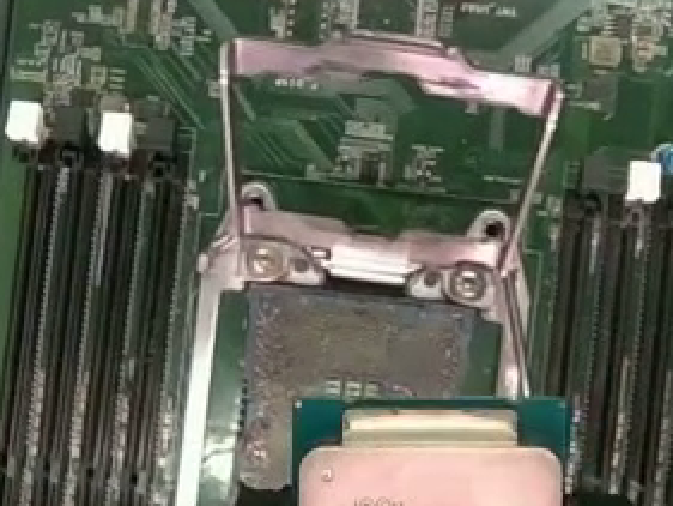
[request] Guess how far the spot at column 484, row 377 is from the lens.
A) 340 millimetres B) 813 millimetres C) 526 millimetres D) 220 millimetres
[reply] D
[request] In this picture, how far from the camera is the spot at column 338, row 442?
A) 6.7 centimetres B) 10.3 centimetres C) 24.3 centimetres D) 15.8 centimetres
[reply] D
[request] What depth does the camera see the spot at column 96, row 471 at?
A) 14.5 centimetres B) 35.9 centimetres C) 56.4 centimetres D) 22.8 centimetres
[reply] D
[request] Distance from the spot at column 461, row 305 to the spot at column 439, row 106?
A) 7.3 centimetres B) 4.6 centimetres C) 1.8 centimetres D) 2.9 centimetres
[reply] B
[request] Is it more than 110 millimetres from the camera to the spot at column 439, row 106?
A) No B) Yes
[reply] B
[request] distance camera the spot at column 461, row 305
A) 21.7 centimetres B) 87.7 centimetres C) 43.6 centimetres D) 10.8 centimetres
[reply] A
